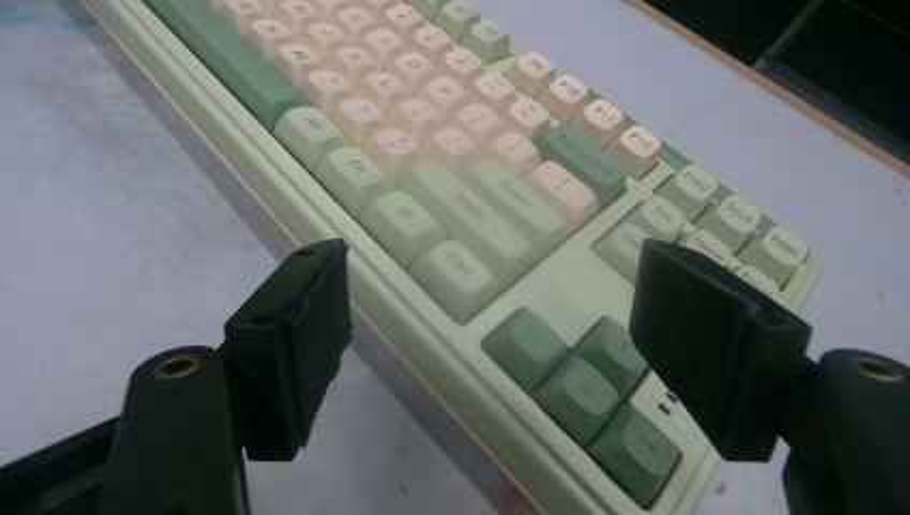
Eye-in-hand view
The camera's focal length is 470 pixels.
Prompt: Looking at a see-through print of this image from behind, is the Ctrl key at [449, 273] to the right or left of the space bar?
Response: left

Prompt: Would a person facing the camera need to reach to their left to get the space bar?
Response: no

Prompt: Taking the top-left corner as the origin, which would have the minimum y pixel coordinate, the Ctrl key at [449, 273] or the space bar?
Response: the space bar

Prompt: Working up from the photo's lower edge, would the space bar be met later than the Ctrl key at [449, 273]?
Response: yes

